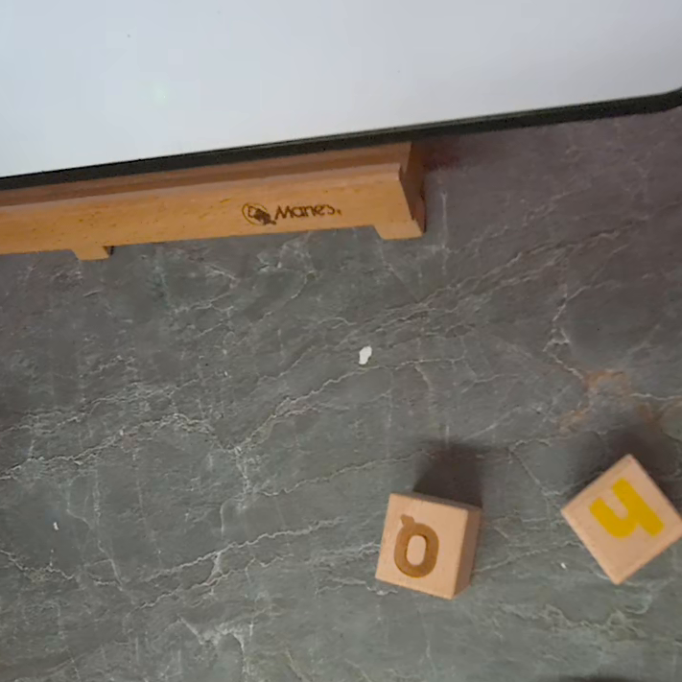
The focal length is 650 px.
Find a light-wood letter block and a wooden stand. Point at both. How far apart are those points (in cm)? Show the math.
Light-wood letter block: pixel (621, 518), depth ≈ 21.1 cm
Wooden stand: pixel (359, 186), depth ≈ 21.6 cm
Gap across the image ≈ 13.4 cm
Depth gap = 21.6 - 21.1 = 0.5 cm
Distance = √(gap across the image² + depth gap²) = √(13.4² + 0.5²) = 13.4 cm
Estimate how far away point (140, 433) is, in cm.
30.2
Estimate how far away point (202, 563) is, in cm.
28.6
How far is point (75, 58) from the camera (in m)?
0.215
